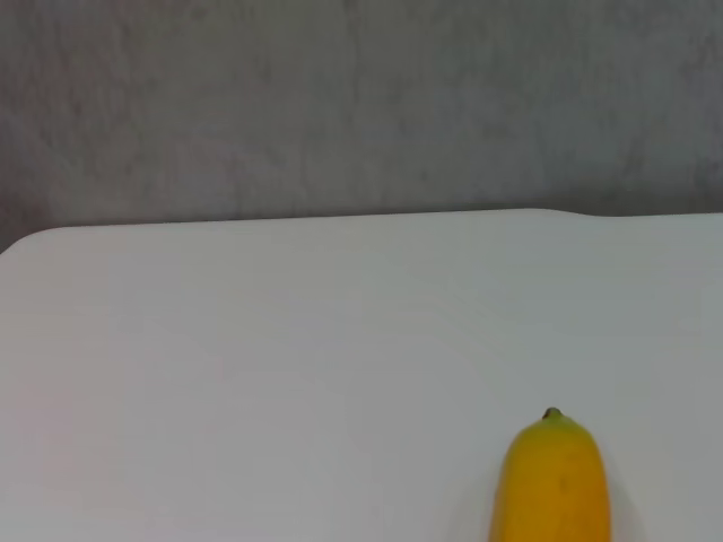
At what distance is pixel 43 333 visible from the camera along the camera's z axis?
394mm

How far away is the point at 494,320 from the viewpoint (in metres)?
0.37

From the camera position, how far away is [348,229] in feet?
1.64

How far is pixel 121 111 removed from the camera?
0.50 meters

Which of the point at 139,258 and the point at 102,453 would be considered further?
the point at 139,258

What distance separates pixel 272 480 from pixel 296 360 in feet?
0.27

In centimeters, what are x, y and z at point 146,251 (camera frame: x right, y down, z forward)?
(-14.7, -1.6, 49.0)

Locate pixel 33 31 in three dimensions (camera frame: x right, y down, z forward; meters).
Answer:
(-0.222, -0.169, 0.481)

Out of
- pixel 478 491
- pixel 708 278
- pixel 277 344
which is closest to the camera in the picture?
pixel 478 491

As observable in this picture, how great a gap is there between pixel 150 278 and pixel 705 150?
39.2 cm

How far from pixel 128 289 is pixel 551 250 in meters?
0.27

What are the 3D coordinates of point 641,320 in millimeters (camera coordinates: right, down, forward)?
(150, 24, 362)

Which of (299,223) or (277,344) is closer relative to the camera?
(277,344)

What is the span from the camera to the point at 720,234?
446 mm

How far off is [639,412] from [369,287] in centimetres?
17.0

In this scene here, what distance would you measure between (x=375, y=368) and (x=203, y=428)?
8.7 centimetres

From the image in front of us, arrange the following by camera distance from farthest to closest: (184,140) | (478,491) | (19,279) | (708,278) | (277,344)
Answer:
(184,140) → (19,279) → (708,278) → (277,344) → (478,491)

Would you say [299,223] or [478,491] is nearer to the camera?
[478,491]

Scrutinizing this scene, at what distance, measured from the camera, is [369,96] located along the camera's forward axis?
1.592 feet

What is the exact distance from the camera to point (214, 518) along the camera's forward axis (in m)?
0.27

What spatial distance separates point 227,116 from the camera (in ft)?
1.63

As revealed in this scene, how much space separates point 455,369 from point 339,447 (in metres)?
0.07

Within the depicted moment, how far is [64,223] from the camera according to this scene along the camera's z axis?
54.6 centimetres
